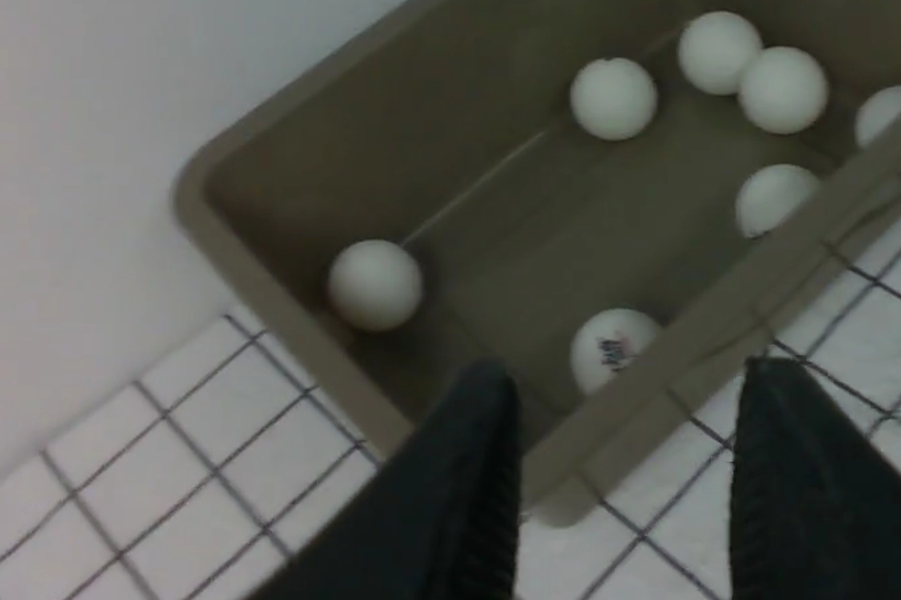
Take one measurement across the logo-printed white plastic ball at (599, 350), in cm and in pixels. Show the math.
Actual size ~ 3.9 cm
Edges: (573, 377), (639, 311)
Size in pixels = sqrt((639 - 573)**2 + (377 - 311)**2) = 93 px
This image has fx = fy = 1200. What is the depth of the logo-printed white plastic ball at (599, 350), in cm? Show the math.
Distance from the camera = focal length * actual size / size in pixels = 1200 * 3.9 / 93 = 50.3 cm
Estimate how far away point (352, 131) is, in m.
0.509
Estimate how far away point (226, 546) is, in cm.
49.0
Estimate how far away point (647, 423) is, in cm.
45.0
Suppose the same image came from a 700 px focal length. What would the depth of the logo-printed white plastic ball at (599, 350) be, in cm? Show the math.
Distance from the camera = focal length * actual size / size in pixels = 700 * 3.9 / 93 = 29.4 cm
